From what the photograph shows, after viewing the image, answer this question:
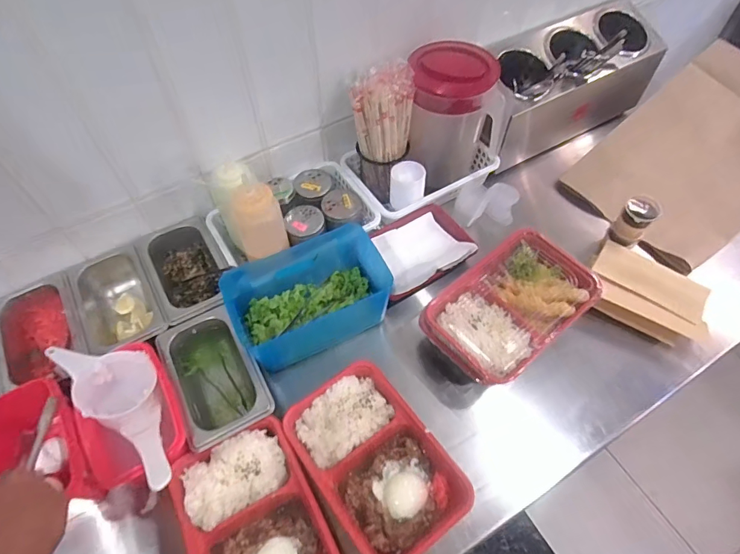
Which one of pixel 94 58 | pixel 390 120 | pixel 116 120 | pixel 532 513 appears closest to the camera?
pixel 94 58

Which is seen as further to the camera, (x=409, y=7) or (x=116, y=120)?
(x=409, y=7)

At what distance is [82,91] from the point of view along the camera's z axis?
52.3cm

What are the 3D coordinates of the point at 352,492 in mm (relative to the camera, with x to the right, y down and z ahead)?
(-20, 258, 531)

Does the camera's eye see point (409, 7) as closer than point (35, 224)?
No

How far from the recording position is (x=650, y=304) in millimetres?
647

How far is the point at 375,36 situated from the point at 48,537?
70.7 centimetres

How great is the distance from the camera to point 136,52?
20.56 inches

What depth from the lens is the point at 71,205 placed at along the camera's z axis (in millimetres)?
603

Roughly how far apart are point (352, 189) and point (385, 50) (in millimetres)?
218

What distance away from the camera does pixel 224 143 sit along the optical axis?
0.65 meters

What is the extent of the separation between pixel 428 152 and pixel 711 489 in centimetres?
150.1

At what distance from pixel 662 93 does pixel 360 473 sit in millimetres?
815

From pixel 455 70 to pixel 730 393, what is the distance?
1445mm

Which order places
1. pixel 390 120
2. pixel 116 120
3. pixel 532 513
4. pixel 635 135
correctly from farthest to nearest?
pixel 532 513 → pixel 635 135 → pixel 390 120 → pixel 116 120

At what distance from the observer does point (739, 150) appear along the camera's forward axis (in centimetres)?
77.1

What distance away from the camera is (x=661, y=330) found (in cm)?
63.6

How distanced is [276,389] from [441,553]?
1.048 feet

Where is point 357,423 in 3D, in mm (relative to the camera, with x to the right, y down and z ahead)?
(-16, 179, 545)

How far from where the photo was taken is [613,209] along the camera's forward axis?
775mm

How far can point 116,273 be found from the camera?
2.305ft

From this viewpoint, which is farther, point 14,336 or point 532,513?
point 532,513

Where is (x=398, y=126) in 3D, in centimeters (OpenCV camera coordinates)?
(4.4, -22.9, 67.8)
